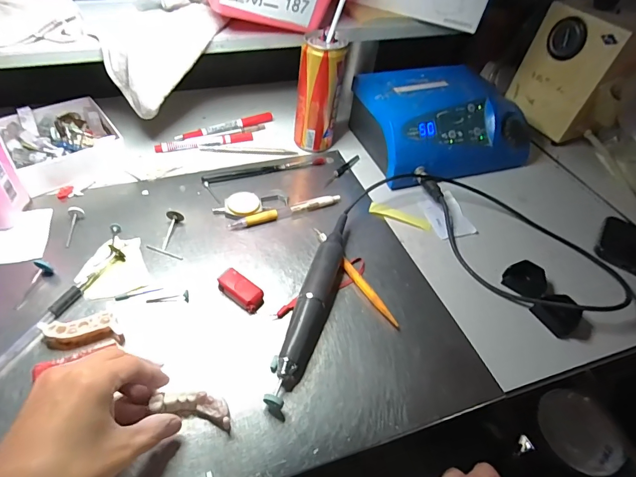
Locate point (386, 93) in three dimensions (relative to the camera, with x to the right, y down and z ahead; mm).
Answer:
(91, -198, 533)

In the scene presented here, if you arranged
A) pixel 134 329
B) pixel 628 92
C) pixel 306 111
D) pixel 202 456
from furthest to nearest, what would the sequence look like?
pixel 628 92 → pixel 306 111 → pixel 134 329 → pixel 202 456

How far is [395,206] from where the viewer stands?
1.652 feet

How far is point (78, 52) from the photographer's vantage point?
1.340ft

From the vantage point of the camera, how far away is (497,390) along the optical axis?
35.6 cm

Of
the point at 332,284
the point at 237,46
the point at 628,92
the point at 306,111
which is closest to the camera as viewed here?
the point at 332,284

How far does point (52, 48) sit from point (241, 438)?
44.7 cm

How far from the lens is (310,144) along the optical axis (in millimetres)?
551

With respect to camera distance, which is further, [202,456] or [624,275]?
[624,275]

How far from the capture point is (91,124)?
0.51 meters

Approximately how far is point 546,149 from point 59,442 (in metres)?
0.74

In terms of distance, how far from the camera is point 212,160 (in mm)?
515

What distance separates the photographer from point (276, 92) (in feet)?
2.43

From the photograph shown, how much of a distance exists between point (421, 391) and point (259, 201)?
264mm

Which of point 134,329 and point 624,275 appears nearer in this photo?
point 134,329

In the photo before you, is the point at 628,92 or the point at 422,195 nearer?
the point at 422,195

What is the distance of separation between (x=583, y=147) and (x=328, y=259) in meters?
0.50

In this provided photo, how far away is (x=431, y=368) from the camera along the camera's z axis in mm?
362

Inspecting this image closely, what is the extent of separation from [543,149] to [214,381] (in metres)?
0.63

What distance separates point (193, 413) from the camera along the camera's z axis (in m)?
0.30

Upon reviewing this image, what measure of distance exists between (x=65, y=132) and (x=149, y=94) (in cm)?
14.5

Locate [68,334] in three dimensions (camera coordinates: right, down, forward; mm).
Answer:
(-210, 81, 306)

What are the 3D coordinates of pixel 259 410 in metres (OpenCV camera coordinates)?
(-0.048, 0.140, 0.309)
